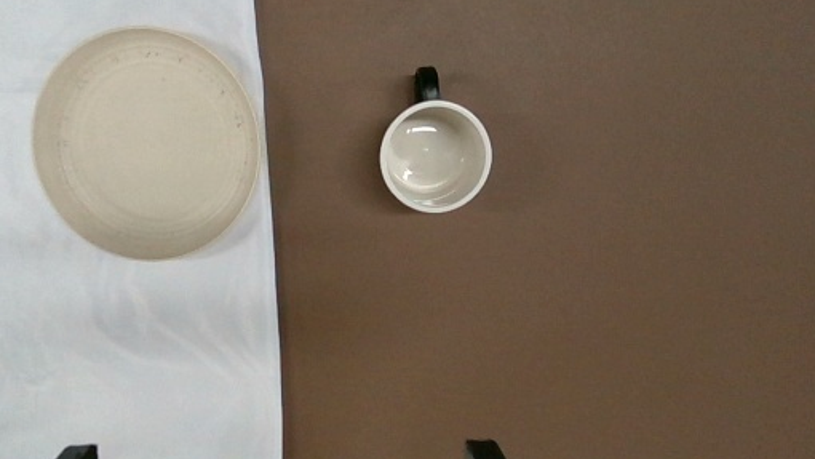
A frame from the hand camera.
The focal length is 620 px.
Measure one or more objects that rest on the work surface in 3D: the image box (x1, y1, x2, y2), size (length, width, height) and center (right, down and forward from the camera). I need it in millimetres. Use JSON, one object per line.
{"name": "white mug", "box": [380, 67, 492, 213], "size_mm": [116, 96, 44], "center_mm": [27, -74, 576]}

